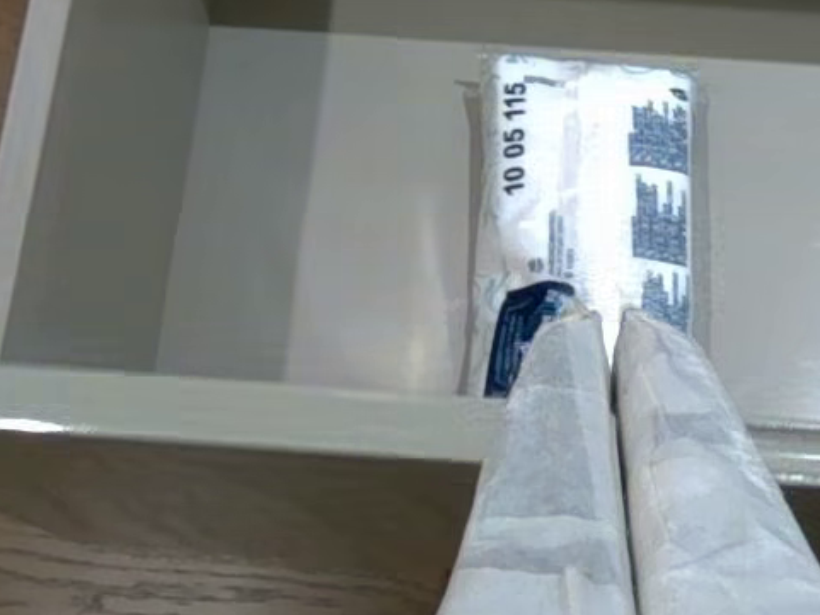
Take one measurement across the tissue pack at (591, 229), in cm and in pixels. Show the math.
Physical span ≈ 10.1 cm
Endpoints: (477, 224), (695, 234)
Span in the image = √((695 - 477)² + (234 - 224)²) = 218 px
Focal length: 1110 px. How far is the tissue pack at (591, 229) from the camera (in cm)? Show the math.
Depth = focal length × physical span / span in the image = 1110 × 10.1 / 218 = 51.4 cm
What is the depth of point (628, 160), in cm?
51.6
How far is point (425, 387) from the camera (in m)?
0.525
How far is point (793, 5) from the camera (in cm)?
58.6
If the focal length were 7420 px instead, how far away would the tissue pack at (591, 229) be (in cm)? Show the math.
Depth = focal length × physical span / span in the image = 7420 × 10.1 / 218 = 343.8 cm
